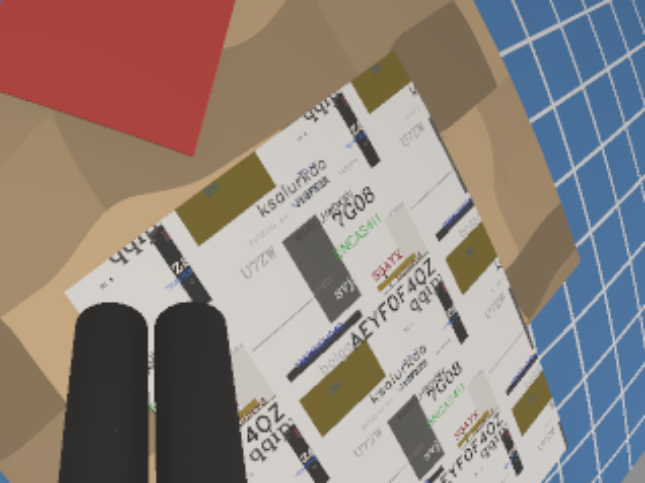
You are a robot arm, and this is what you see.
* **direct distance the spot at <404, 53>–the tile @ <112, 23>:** 16cm.
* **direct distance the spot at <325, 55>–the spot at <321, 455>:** 20cm.
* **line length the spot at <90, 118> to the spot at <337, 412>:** 18cm.
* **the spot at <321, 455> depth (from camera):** 30cm.
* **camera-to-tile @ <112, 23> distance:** 24cm.
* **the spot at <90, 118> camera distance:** 24cm.
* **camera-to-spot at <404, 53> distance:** 33cm.
